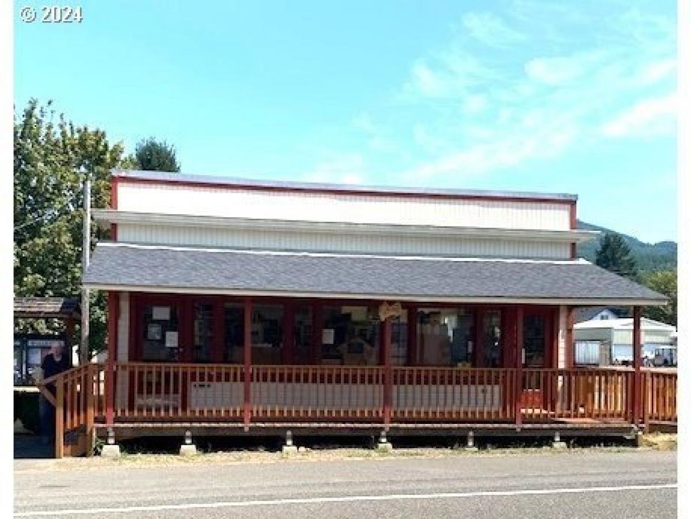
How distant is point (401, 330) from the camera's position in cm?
1716

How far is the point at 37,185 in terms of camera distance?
1246 inches

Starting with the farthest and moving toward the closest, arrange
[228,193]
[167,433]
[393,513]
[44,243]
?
[44,243] > [228,193] > [167,433] > [393,513]

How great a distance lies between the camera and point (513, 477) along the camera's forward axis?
12.2 meters

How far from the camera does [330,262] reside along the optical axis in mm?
16812

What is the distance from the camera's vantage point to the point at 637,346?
641 inches

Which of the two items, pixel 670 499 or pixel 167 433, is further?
pixel 167 433

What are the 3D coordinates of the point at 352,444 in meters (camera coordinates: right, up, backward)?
(0.13, -3.48, -15.83)

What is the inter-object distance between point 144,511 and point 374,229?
9184 millimetres

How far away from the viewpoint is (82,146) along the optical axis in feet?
109

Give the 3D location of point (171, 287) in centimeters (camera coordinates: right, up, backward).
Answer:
(-296, -47, -1435)

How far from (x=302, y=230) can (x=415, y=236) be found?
2.41 m

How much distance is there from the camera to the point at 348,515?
9297 millimetres

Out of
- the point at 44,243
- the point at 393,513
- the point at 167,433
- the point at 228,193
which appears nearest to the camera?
the point at 393,513

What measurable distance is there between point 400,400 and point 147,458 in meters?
4.97

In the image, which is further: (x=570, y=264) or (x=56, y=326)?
(x=56, y=326)

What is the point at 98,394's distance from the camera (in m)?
14.8

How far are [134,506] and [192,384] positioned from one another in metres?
6.04

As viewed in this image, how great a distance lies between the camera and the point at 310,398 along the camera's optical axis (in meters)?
15.9

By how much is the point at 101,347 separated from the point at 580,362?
30.6m

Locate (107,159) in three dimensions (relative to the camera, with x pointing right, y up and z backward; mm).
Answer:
(-9357, 3915, -33188)

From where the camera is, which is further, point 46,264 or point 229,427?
point 46,264

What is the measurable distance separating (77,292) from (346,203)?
16102mm
